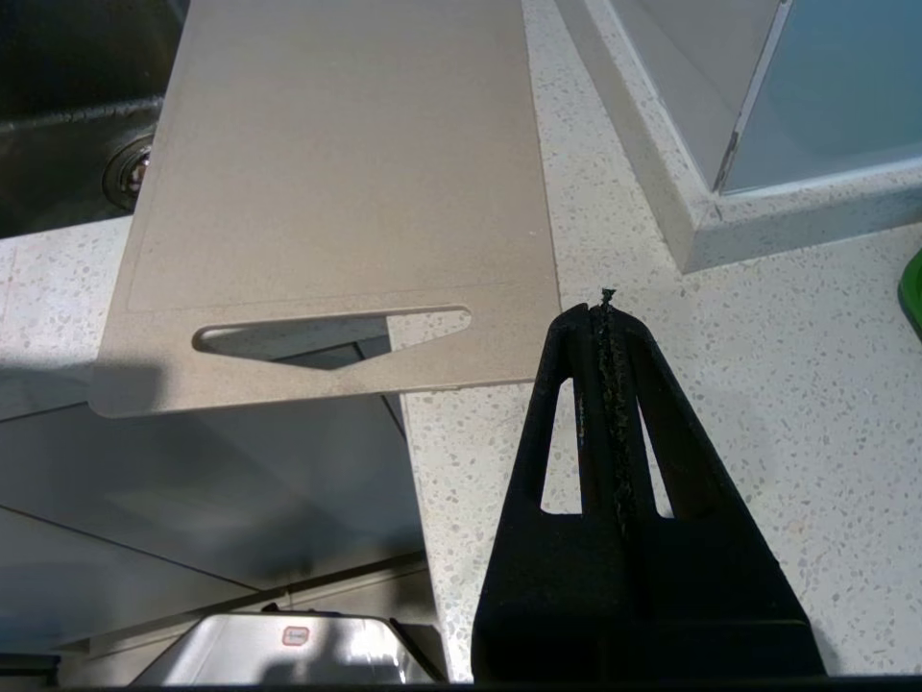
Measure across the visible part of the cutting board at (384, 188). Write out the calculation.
Actual size ≈ 24.8 cm
Edge pixels: (137, 210), (541, 175)
Apparent size = √((541 − 137)² + (210 − 175)²) = 406 px
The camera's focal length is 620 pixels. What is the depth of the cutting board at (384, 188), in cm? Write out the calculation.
Depth = focal length × actual size ÷ apparent size = 620 × 24.8 ÷ 406 = 37.9 cm
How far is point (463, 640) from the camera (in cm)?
26.4
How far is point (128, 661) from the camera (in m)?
1.00
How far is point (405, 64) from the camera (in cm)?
43.0
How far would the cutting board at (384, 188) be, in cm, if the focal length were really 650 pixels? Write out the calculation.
Depth = focal length × actual size ÷ apparent size = 650 × 24.8 ÷ 406 = 39.7 cm
